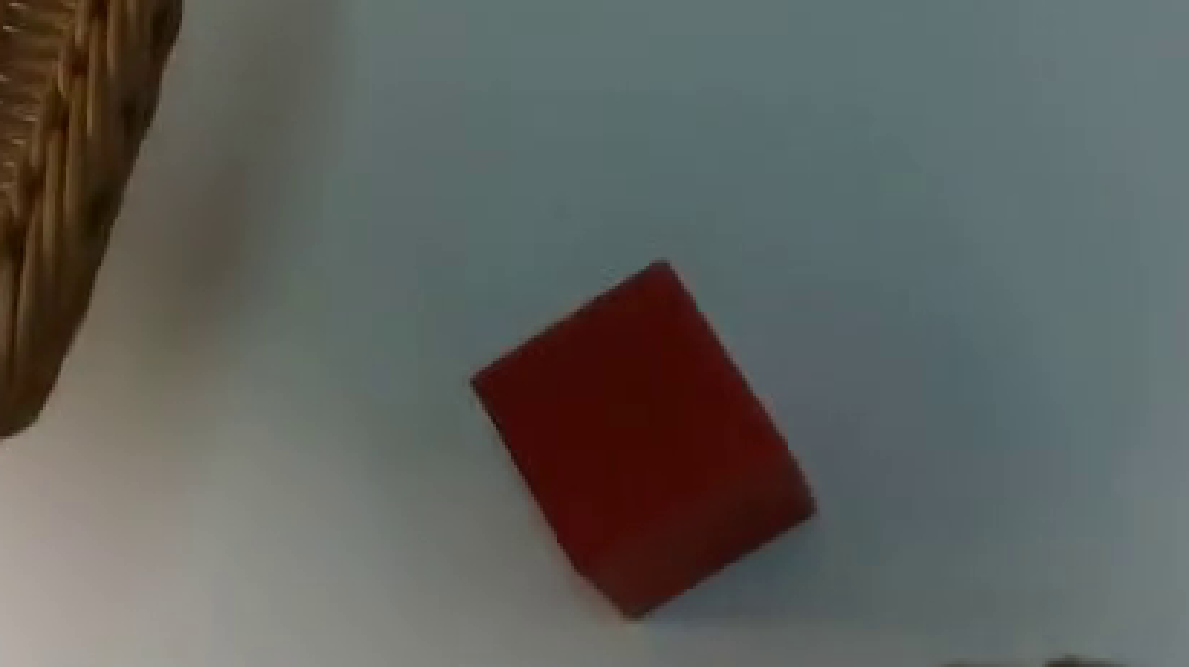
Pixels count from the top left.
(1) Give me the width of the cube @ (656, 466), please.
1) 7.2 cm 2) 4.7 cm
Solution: 2) 4.7 cm
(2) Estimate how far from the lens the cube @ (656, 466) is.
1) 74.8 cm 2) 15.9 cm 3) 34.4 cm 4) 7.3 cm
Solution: 3) 34.4 cm
